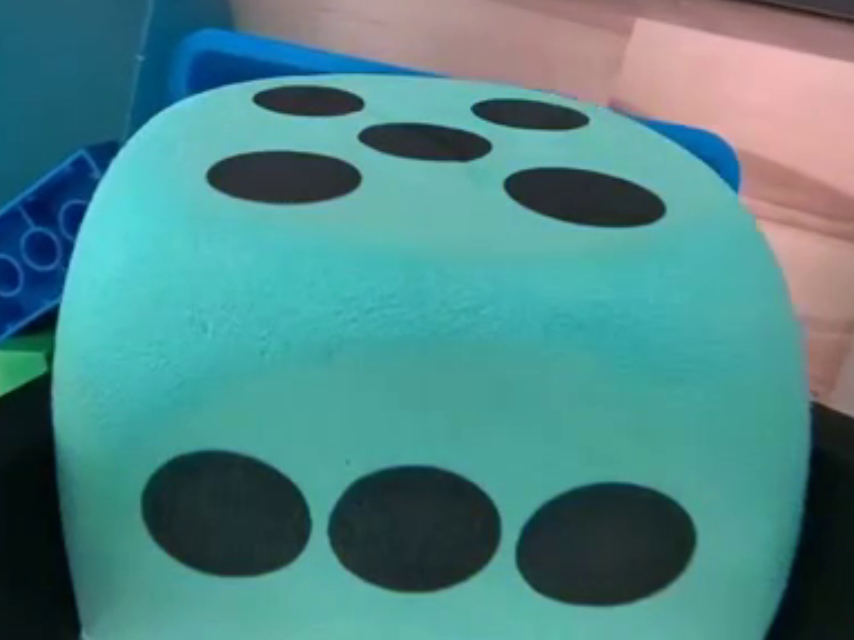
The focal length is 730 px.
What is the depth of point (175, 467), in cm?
6.6
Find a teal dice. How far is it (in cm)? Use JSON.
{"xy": [429, 386], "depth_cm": 6.2}
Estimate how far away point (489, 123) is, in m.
0.10
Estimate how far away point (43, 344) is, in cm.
21.3
